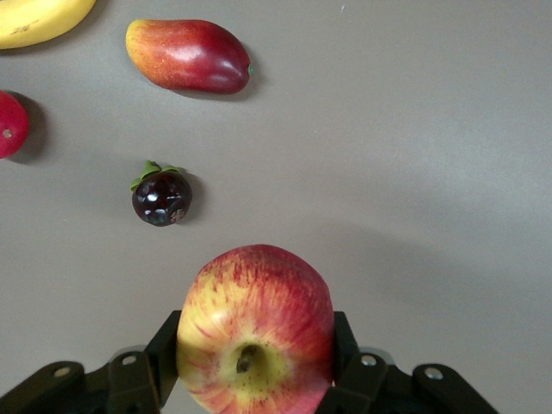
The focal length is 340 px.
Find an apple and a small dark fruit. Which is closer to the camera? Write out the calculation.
Apple: pixel (255, 329), depth ≈ 12.4 cm
Small dark fruit: pixel (161, 193), depth ≈ 33.7 cm
Depths: 12.4 < 33.7
Closer: apple
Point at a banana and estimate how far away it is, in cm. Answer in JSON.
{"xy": [29, 21], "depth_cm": 31.6}
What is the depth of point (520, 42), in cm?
33.6
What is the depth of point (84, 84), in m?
0.362
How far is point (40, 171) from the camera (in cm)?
38.6
